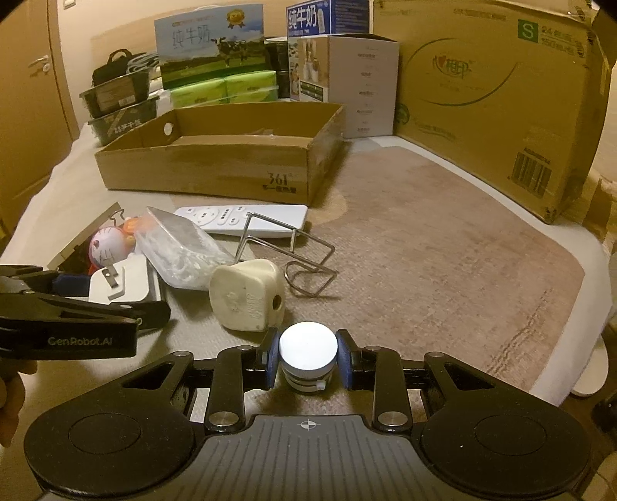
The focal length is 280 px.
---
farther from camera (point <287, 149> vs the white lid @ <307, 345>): point <287, 149>
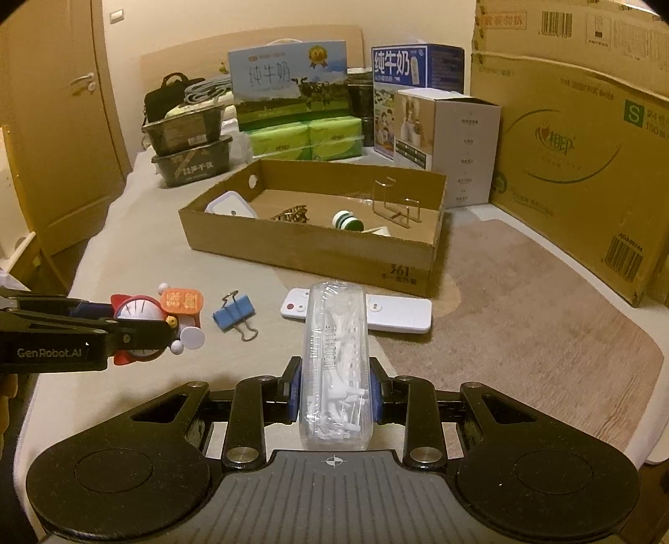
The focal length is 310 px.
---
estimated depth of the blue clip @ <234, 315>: 0.307 m
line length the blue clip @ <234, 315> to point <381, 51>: 0.644 m
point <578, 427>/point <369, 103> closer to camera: point <578, 427>
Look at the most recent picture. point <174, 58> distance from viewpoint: 1.183 m
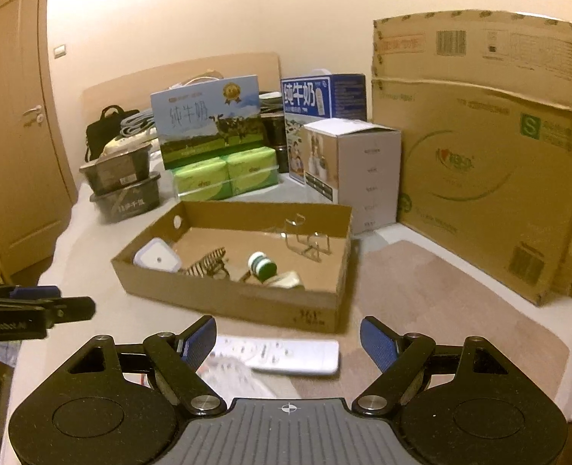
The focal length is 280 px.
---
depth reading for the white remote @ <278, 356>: 0.276 m
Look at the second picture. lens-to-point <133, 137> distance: 1.386 m
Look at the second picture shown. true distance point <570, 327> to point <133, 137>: 2.033 m
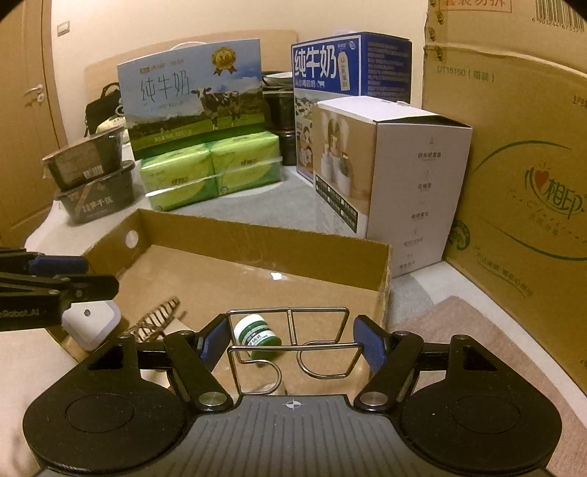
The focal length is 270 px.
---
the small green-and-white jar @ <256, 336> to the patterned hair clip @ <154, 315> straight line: 0.111 m
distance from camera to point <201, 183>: 0.470 m
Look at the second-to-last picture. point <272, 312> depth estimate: 0.320 m
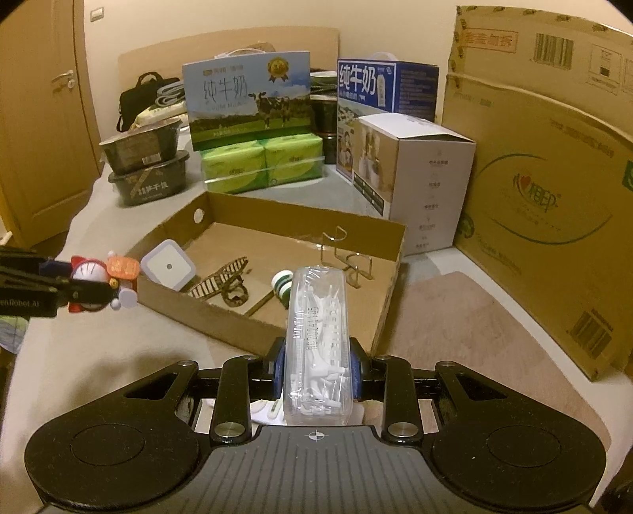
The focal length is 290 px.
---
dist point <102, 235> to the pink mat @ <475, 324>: 0.685 m
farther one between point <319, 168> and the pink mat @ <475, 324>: point <319, 168>
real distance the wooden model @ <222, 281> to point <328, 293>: 0.239 m
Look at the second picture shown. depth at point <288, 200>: 0.525 m
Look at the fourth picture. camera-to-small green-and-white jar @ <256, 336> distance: 0.222 m
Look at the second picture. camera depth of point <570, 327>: 0.271 m
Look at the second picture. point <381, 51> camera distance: 0.547 m
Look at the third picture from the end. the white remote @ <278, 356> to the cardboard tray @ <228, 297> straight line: 0.094 m
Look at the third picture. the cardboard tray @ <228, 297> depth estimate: 0.327 m
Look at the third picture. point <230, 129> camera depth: 0.693 m
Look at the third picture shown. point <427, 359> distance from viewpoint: 0.073 m
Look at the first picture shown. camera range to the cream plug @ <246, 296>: 0.173 m
